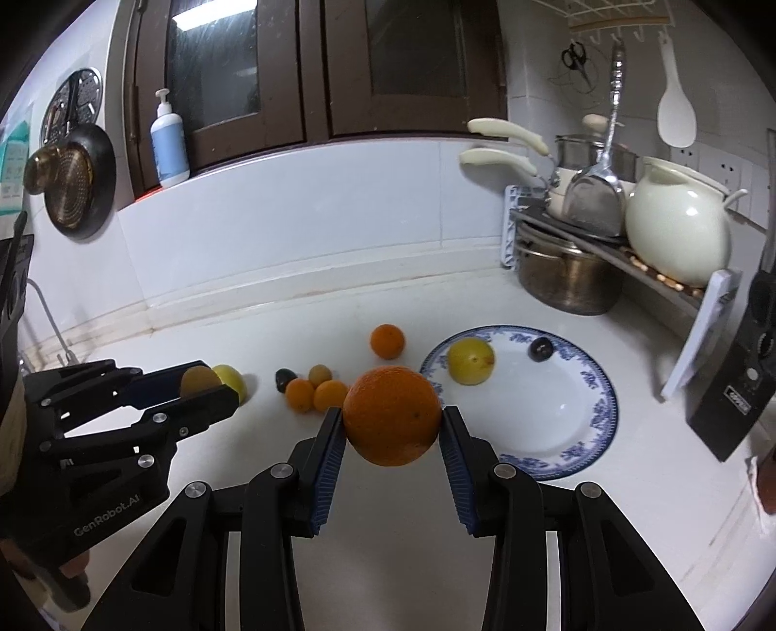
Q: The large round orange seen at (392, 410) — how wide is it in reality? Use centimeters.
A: 3.5 centimeters
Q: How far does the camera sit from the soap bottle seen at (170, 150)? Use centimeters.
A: 31.2 centimeters
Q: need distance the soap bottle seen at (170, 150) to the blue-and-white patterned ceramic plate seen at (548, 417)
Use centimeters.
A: 63.7 centimeters
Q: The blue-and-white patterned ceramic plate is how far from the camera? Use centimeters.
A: 25.5 centimeters
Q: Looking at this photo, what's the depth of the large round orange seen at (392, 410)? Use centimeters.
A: 9.8 centimeters
